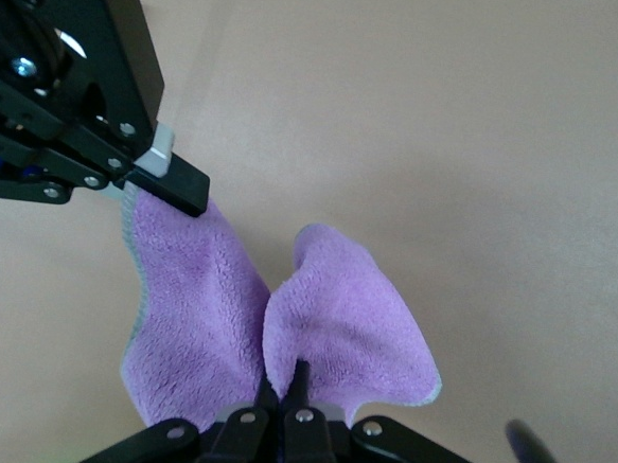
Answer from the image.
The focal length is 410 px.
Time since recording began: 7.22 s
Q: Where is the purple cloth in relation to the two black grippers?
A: The purple cloth is between the two black grippers, held by both of them.
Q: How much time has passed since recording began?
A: 7.22 seconds have passed since recording began.
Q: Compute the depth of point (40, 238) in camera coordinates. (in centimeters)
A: 55.5 centimeters
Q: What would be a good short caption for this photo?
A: Robot grippers holding a purple cloth
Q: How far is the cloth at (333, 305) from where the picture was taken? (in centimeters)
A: 17.0 centimeters
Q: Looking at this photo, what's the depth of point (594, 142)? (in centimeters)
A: 39.9 centimeters
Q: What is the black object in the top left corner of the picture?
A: A robot gripper
